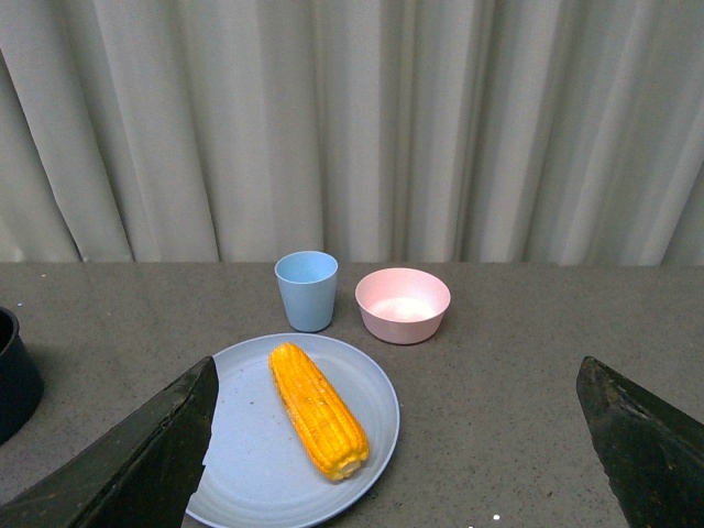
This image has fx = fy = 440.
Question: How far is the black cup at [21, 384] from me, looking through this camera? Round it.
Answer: That's 44 cm.

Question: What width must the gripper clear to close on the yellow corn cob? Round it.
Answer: I'd put it at 5 cm.

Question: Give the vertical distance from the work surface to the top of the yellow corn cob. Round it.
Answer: Its top is 5 cm up.

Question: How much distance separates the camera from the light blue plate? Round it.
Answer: The depth is 38 cm.

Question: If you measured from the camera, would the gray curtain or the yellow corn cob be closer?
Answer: The yellow corn cob.

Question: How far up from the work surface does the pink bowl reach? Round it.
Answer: It's 5 cm tall.

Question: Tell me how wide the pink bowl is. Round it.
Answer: I'd say 11 cm.

